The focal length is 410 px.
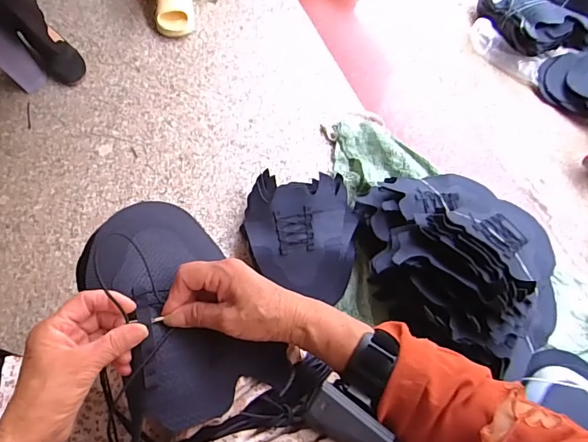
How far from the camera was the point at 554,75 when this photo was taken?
1154 mm

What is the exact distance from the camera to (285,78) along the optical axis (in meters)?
1.087

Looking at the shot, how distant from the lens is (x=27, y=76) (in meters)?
0.995

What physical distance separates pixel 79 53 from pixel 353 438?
1.159 meters

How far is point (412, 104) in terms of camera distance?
3.554 feet

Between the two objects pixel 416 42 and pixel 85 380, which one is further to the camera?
pixel 416 42

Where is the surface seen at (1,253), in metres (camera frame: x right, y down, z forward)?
(-0.637, 0.071, 0.848)

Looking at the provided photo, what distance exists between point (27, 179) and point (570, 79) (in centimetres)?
138.4

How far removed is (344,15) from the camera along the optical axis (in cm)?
119.7

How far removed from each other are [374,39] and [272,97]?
1.157 feet

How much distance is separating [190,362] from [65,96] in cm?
93.8

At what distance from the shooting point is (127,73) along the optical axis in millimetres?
1058

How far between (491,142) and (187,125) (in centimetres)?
75.1

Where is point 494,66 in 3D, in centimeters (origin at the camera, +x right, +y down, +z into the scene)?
(55.5, -43.5, 120.5)

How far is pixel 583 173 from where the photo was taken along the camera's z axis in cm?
106.9

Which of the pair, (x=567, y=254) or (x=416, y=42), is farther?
(x=416, y=42)

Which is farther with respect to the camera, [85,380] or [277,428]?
[277,428]

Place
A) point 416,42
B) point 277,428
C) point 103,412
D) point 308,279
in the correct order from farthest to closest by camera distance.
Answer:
point 416,42 > point 308,279 > point 103,412 > point 277,428

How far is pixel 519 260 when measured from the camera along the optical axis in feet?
2.432

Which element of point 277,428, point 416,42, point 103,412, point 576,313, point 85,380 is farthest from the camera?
point 416,42

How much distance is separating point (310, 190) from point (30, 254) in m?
0.618

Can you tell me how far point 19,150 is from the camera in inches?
37.32

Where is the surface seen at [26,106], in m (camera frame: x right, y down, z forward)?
(-0.694, -0.295, 0.998)
